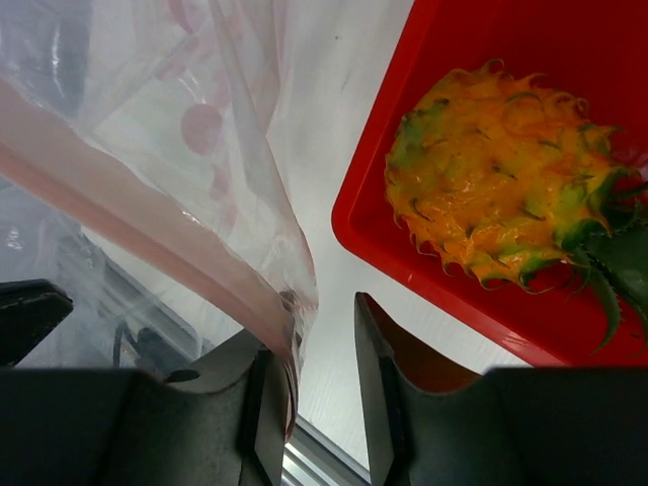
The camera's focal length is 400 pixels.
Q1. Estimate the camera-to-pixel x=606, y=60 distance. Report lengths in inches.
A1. 8.3 inches

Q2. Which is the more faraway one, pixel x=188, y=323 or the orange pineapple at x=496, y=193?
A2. pixel x=188, y=323

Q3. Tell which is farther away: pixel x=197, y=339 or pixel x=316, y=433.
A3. pixel x=197, y=339

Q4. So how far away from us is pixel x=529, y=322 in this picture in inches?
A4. 8.0 inches

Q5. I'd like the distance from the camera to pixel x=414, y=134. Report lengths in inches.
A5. 7.2 inches

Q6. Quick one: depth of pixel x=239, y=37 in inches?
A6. 13.1 inches

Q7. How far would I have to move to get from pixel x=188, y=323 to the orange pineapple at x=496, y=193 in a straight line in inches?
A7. 15.8 inches

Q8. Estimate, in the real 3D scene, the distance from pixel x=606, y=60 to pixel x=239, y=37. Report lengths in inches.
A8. 10.5 inches

